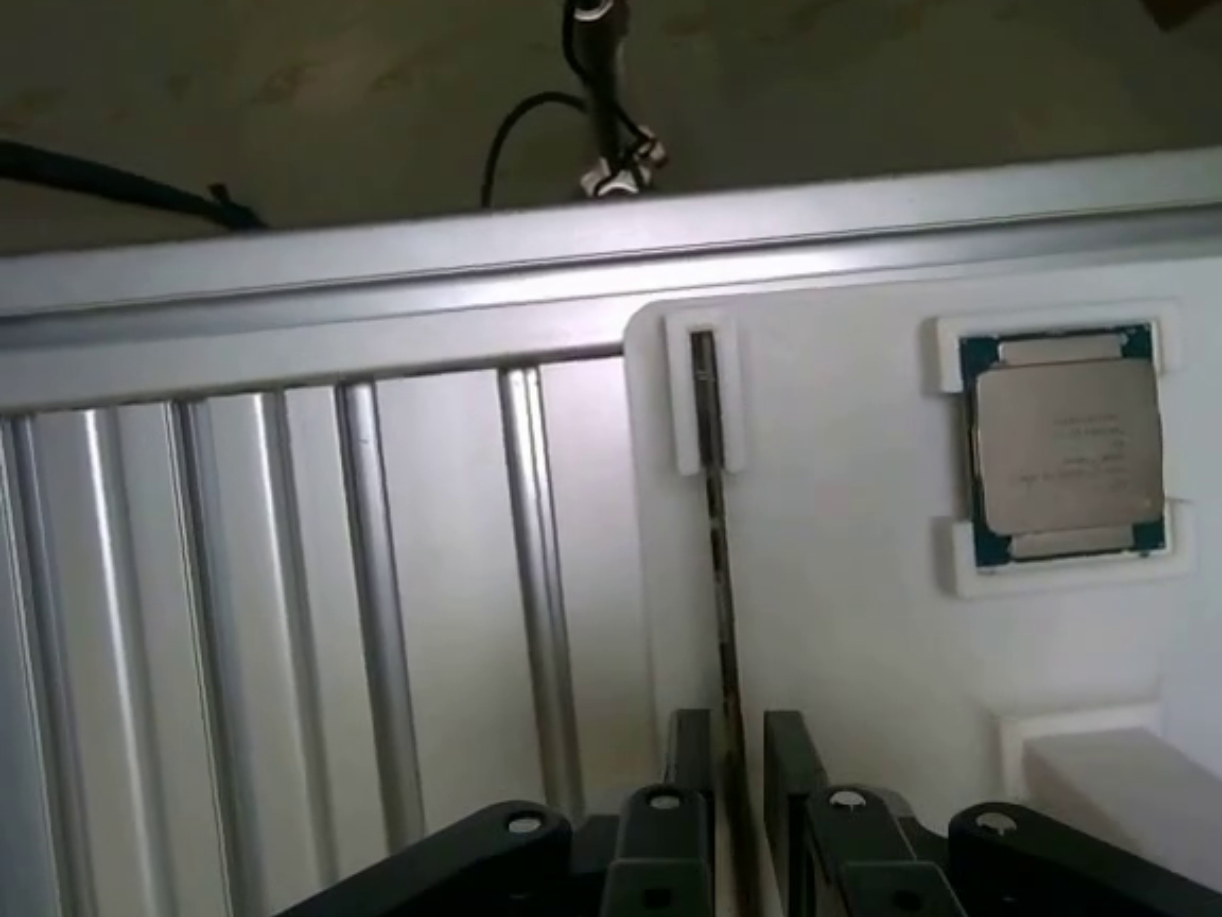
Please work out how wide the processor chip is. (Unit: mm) Around 45mm
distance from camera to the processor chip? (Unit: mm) Around 188mm
